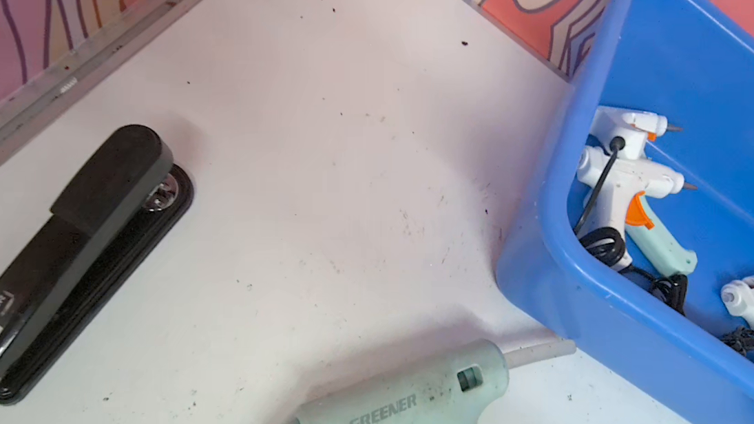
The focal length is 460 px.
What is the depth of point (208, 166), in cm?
32.8
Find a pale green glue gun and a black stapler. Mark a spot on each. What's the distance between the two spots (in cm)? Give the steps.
Pale green glue gun: pixel (412, 412), depth ≈ 28.3 cm
Black stapler: pixel (128, 194), depth ≈ 25.0 cm
Gap in the image plane ≈ 19.6 cm
Depth gap = 28.3 - 25.0 = 3.3 cm
Straight-line distance = √(gap in the image plane² + depth gap²) = √(19.6² + 3.3²) = 19.9 cm
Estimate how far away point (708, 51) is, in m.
0.419
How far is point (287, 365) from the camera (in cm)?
30.1
